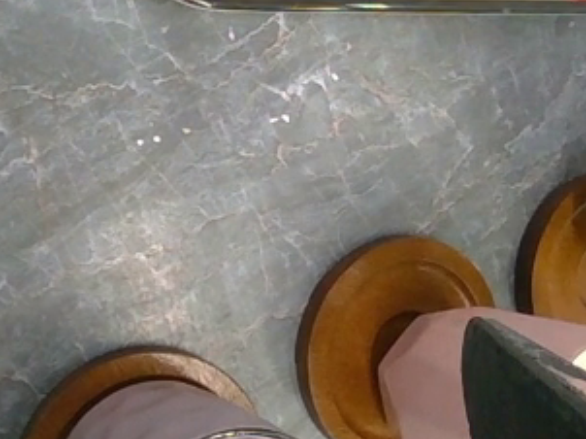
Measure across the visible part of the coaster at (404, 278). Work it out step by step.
True span ≈ 10.2 cm
Edge pixels: (332, 437), (432, 242)
Apparent span = √((432 - 332)² + (437 - 242)²) = 219 px
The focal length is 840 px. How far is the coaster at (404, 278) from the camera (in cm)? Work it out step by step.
Depth = focal length · true span / apparent span = 840 · 10.2 / 219 = 39.1 cm
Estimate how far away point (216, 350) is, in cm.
36.7
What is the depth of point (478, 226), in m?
0.421
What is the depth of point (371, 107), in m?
0.390
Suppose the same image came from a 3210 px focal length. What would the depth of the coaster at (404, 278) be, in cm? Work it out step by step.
Depth = focal length · true span / apparent span = 3210 · 10.2 / 219 = 149.5 cm
